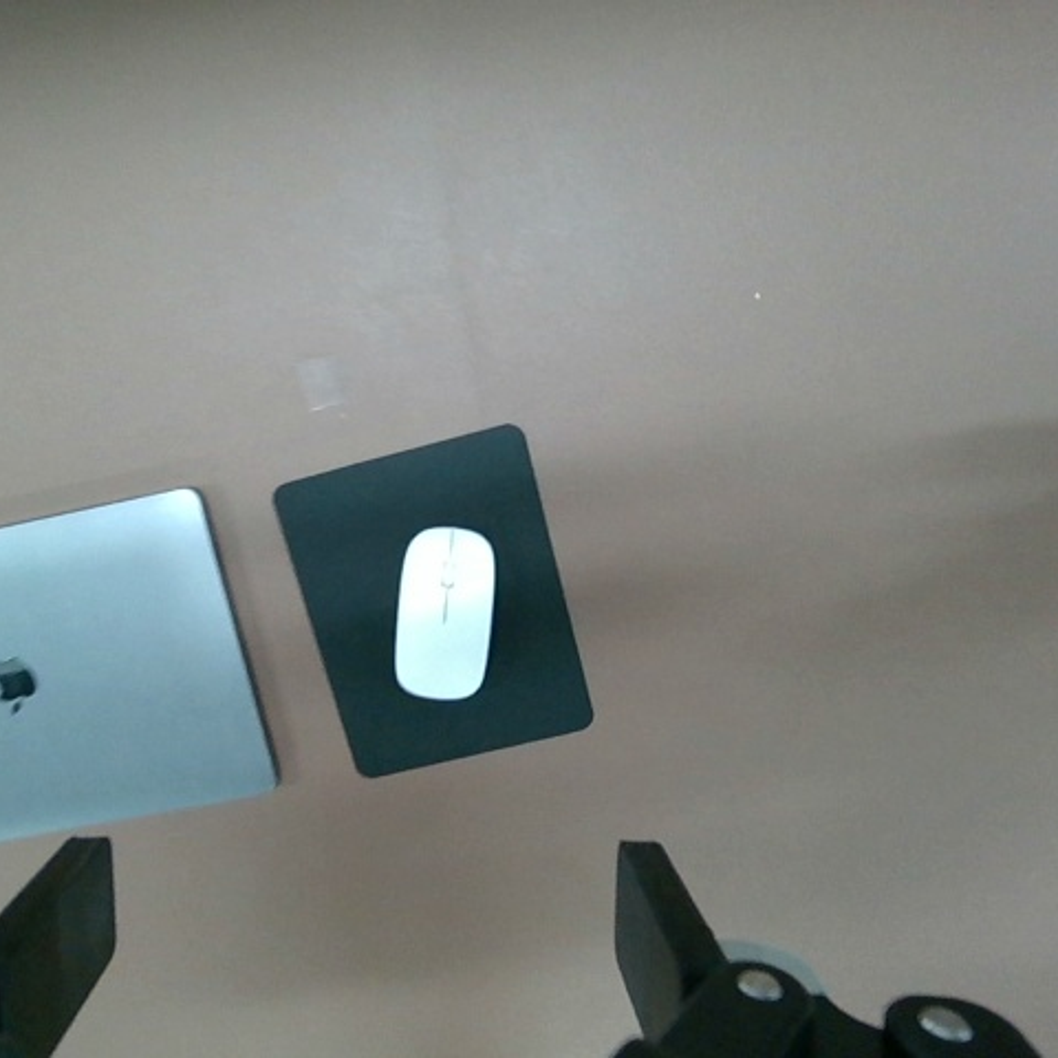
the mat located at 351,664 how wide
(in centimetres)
16.3 cm
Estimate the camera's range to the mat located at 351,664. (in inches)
22.2 in
